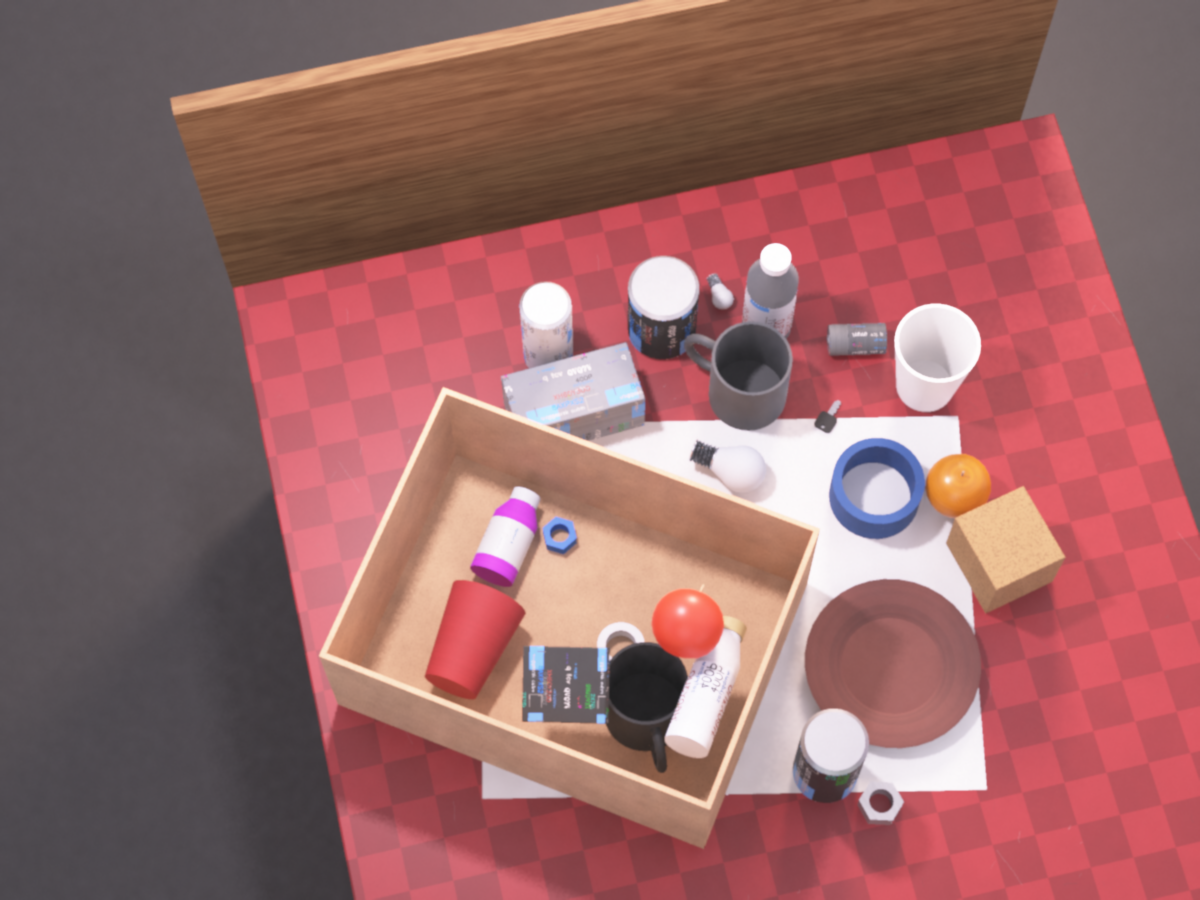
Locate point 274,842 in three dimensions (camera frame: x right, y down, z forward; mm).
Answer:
(-431, 520, 3248)

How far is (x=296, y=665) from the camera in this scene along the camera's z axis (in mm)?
3337

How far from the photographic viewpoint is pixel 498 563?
2.503m

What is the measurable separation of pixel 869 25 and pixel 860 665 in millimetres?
688

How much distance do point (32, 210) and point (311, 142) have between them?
3.729ft

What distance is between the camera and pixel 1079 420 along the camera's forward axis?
8.565 ft

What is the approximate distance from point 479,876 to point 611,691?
229mm

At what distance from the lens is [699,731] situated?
233.8 cm

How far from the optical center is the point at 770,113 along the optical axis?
9.067 feet

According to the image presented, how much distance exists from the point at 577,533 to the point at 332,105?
1.674 ft

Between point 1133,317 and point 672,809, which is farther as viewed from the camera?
point 1133,317

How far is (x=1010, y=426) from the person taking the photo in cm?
260.8

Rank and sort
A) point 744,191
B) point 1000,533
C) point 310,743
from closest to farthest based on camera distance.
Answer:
1. point 1000,533
2. point 744,191
3. point 310,743

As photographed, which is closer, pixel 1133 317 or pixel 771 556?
pixel 771 556

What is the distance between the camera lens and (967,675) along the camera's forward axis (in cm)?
249.4

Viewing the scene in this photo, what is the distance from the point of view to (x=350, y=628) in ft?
7.897

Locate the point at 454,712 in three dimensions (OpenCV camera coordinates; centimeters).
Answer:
(-13.8, 25.0, 233.4)
